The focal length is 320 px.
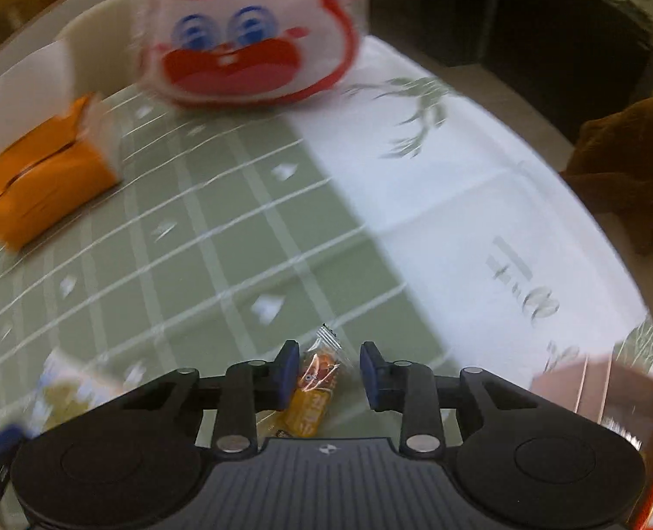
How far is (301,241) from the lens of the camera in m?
0.21

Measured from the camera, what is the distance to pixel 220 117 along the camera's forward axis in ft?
0.89

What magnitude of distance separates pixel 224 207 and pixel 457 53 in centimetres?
219.6

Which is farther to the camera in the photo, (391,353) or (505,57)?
(505,57)

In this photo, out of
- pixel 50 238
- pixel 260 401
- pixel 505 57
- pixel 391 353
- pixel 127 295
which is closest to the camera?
pixel 260 401

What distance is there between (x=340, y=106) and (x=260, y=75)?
76 mm

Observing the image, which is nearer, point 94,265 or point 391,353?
point 391,353

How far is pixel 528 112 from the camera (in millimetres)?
1498

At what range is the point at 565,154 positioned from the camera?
4.334 ft

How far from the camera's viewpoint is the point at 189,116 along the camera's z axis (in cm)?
27.7

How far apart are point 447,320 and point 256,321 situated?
0.11 metres

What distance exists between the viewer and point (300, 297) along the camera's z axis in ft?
0.62

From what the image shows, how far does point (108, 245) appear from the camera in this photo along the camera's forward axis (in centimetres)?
21.4

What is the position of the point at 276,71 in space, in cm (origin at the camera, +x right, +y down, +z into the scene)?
(-4.2, -16.2, 23.3)

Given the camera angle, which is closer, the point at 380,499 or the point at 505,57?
the point at 380,499

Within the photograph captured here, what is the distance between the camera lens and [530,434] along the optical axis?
0.05 metres

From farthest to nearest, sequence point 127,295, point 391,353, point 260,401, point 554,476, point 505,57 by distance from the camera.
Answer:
point 505,57 > point 127,295 > point 391,353 > point 260,401 > point 554,476

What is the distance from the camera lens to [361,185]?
22.4cm

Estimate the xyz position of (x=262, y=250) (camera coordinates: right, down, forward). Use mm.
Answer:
(-41, -9, 204)

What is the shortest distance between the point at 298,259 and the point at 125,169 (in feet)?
0.65

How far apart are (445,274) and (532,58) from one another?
6.628 ft

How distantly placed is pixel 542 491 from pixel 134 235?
0.870 ft

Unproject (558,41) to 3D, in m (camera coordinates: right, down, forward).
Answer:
(1.245, -1.219, 1.074)
